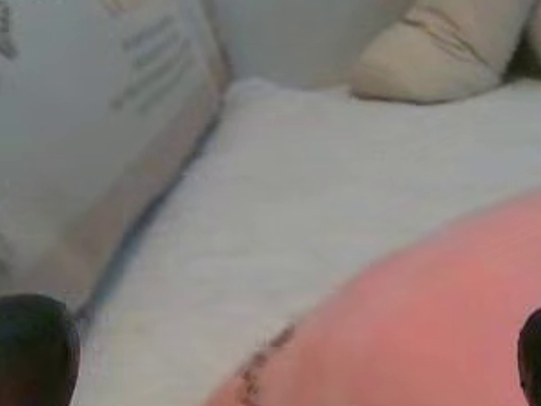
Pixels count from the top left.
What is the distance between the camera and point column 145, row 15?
Point column 145, row 15 is at a depth of 85 cm.

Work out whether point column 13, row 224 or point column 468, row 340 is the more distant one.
Between point column 13, row 224 and point column 468, row 340, the object deeper in the scene is point column 13, row 224.

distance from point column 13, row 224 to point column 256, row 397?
From point column 13, row 224 to point column 256, row 397 it is 21 cm.

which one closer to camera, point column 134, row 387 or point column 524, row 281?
Between point column 134, row 387 and point column 524, row 281, the lens is nearest to point column 524, row 281.

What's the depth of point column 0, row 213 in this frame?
Point column 0, row 213 appears at a camera distance of 46 cm.

